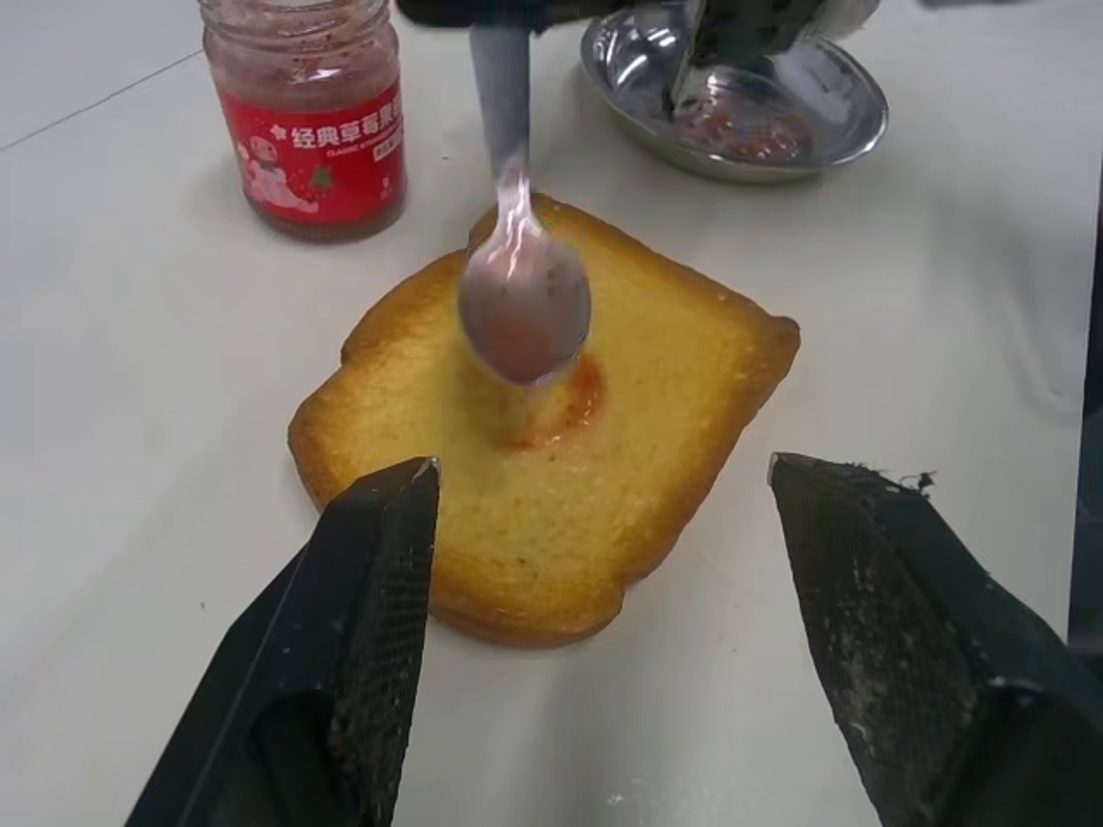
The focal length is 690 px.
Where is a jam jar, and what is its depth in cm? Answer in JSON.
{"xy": [307, 118], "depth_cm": 19.7}
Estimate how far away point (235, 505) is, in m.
0.180
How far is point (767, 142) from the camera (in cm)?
30.1
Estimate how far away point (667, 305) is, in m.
0.213
